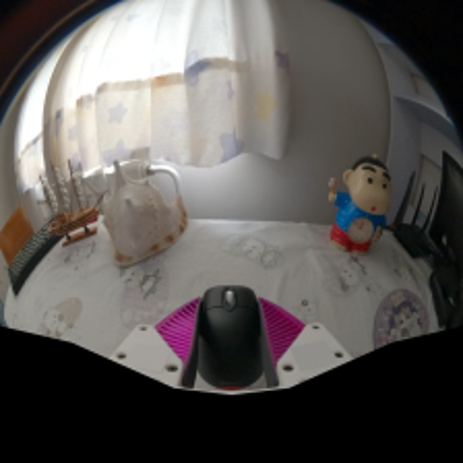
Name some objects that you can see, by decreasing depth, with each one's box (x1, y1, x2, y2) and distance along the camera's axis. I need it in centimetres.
- cartoon boy figurine: [329, 155, 393, 254], 31.6 cm
- white fabric-covered pitcher: [103, 161, 188, 267], 30.2 cm

